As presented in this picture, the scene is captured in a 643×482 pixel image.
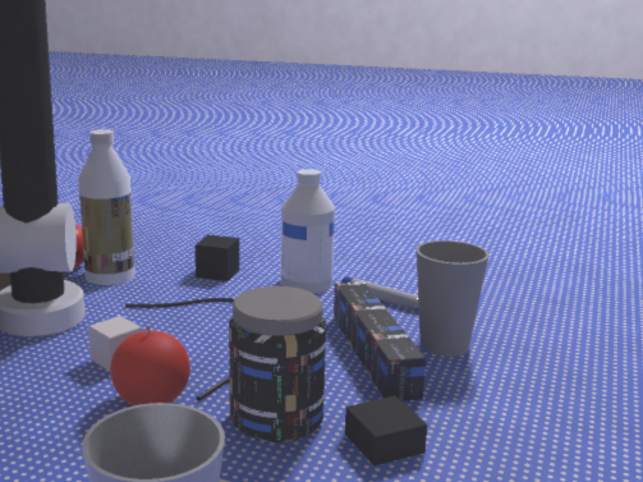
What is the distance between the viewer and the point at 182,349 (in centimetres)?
74.9

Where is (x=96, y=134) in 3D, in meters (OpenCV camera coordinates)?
(-0.288, -0.136, 0.998)

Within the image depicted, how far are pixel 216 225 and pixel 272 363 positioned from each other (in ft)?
2.14

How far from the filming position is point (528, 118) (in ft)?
7.62

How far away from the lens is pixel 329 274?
3.433 feet

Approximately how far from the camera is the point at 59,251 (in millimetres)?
869

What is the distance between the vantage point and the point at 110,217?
101.6cm

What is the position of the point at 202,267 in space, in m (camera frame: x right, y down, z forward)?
(-0.162, 0.037, 1.072)

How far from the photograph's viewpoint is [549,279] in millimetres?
1114

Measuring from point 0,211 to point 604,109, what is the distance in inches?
81.06

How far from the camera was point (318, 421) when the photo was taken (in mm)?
723

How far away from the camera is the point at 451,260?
908 millimetres

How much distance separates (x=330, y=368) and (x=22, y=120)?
42.6 centimetres

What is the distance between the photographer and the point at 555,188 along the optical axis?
157.8 cm

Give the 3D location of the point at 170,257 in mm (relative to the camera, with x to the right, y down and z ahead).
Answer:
(-221, 24, 1151)
